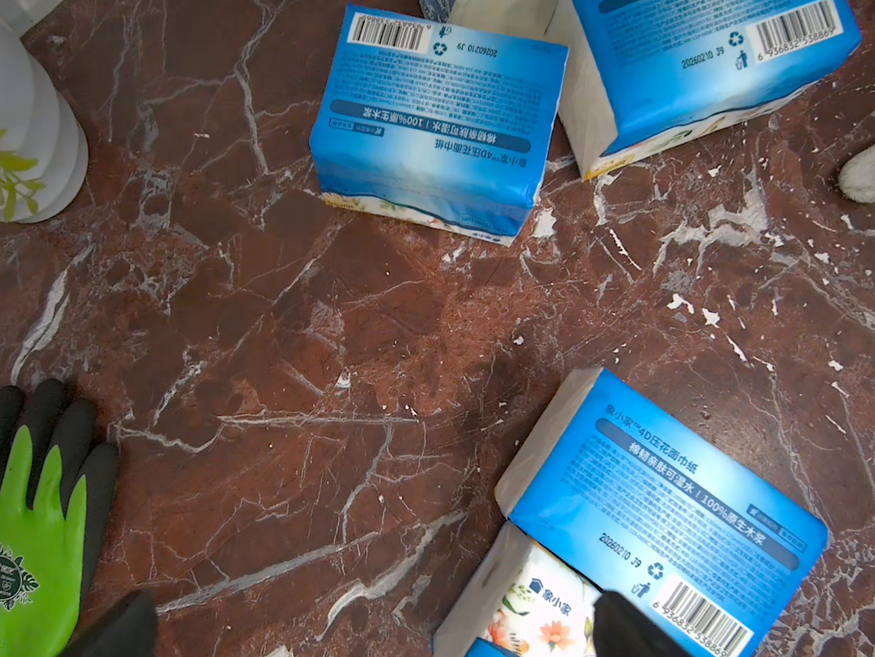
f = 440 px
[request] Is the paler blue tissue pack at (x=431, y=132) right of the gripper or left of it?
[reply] Right
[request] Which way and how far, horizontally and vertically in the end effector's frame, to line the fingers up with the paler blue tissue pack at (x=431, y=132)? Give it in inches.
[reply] Right 1.2 in, then up 3.3 in
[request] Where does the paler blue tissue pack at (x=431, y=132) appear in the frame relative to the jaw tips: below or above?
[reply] Above
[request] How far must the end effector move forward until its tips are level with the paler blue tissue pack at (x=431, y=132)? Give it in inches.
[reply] About 8.3 in
